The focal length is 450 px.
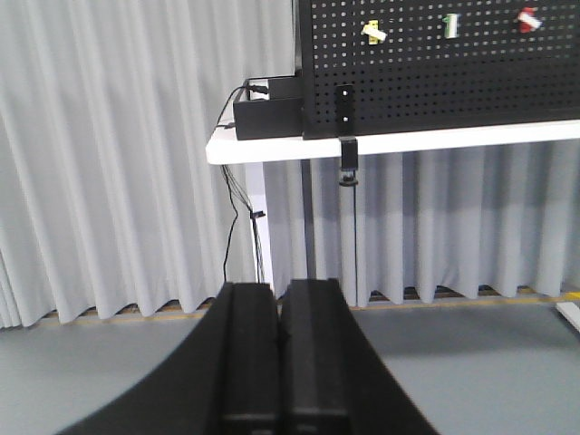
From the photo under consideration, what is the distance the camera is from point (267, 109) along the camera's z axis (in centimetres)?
82.7

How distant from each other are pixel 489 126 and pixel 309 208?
34.43 inches

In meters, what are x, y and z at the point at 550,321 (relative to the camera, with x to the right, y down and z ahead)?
(0.971, 0.443, 1.610)

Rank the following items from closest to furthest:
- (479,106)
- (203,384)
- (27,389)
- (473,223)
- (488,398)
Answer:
(203,384) < (479,106) < (488,398) < (27,389) < (473,223)

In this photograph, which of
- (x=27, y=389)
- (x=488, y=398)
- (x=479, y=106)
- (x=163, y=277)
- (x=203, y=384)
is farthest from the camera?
(x=163, y=277)

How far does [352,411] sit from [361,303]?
68.09 inches

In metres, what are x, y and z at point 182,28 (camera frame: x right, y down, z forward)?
(-0.305, -0.535, 1.419)

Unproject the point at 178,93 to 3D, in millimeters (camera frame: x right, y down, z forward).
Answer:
(-344, -358, 1538)

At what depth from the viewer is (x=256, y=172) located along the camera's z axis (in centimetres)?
108.4

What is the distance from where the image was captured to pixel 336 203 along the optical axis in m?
1.61

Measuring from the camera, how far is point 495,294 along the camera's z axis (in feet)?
5.76

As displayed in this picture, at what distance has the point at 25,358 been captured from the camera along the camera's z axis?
1.58 meters

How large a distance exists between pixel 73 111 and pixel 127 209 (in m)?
0.38

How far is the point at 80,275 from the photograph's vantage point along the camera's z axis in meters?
1.77

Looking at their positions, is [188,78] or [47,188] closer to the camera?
[188,78]

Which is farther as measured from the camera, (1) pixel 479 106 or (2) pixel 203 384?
(1) pixel 479 106

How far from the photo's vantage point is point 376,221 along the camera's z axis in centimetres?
165.5

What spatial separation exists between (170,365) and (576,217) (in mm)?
1921

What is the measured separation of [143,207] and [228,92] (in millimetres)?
536

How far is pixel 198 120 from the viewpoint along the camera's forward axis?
1516 mm

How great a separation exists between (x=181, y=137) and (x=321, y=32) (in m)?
0.94

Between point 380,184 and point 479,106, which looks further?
point 380,184

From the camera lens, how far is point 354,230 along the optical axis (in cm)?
162.5
